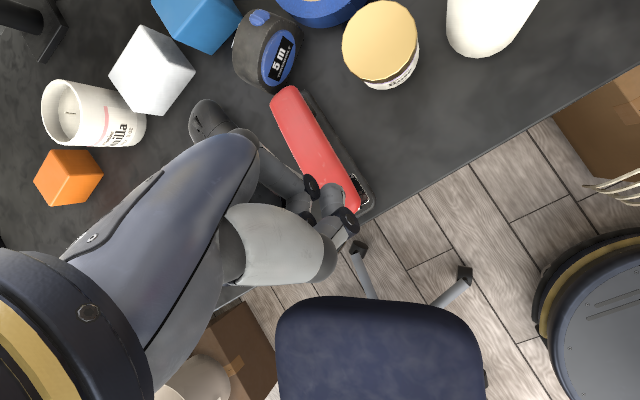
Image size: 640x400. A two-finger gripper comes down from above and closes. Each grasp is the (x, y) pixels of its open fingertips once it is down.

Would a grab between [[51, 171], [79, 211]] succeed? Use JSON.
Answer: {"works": true}

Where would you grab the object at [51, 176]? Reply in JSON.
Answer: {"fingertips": [[72, 146], [74, 205]]}

